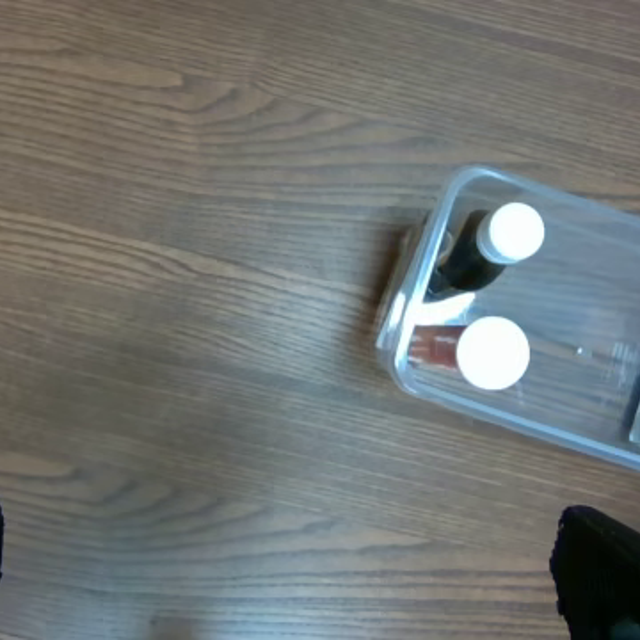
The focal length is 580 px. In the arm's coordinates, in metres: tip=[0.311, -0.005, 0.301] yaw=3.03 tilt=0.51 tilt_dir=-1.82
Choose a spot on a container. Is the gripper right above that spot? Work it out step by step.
Container: at (584, 294)
Spot straight below the gripper: (239, 390)
Gap right in the picture ≈ 0.250 m
Gap up in the picture ≈ 0.071 m
Picture right, in the arm's axes = (cos(yaw), sin(yaw)) = (cos(3.03), sin(3.03)) = (-0.994, 0.111)
Picture up, in the arm's axes = (-sin(yaw), cos(yaw)) = (-0.111, -0.994)
Move = gap right × picture right + gap up × picture up = 0.250 × (-0.994, 0.111) + 0.071 × (-0.111, -0.994) = (-0.256, -0.043) m
New position = tip + move = (0.311, -0.005) + (-0.256, -0.043) = (0.055, -0.048) m
Length of the move = √((-0.256)² + (-0.043)²) = 0.260 m
Lined up (within 0.02 m)? 0.260 ≥ 0.02, so no
